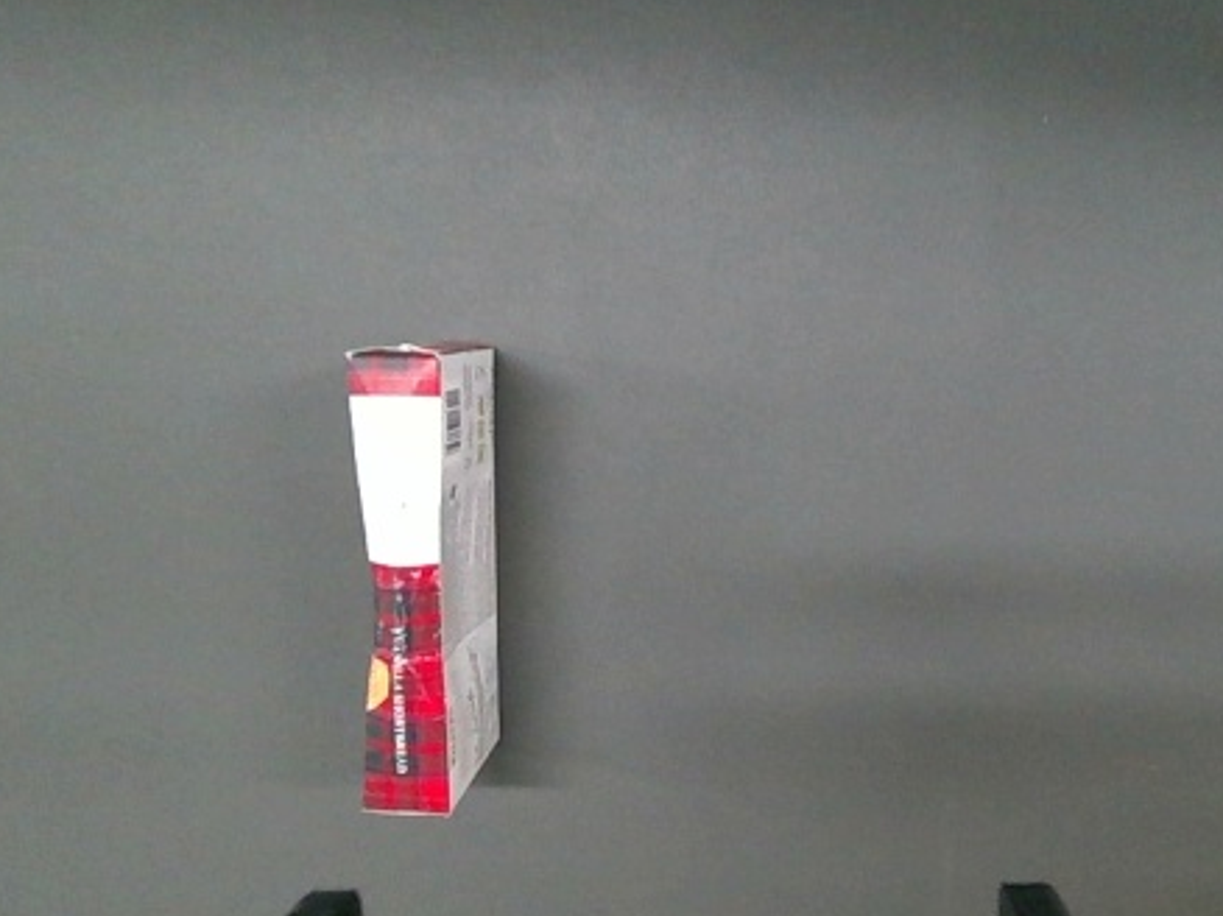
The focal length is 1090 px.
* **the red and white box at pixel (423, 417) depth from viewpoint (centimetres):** 43.5
